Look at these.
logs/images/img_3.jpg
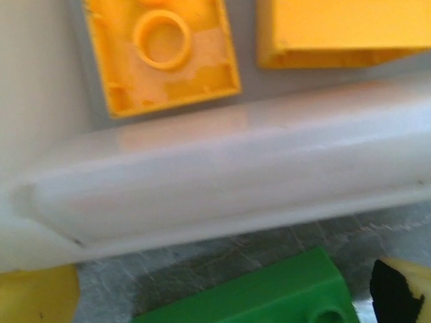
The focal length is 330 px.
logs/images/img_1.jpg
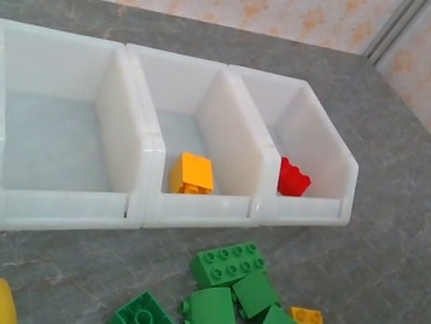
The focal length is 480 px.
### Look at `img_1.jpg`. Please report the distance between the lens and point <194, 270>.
0.422 m.

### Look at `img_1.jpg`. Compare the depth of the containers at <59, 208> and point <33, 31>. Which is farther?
Point <33, 31>.

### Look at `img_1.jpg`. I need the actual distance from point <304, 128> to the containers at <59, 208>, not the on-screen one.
0.321 m.

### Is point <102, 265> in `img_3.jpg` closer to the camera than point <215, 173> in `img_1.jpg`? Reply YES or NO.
YES.

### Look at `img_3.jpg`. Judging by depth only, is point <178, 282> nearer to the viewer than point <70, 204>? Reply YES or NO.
NO.

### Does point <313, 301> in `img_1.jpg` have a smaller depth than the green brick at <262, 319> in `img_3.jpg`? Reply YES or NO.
NO.

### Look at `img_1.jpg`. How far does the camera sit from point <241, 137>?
0.481 m.

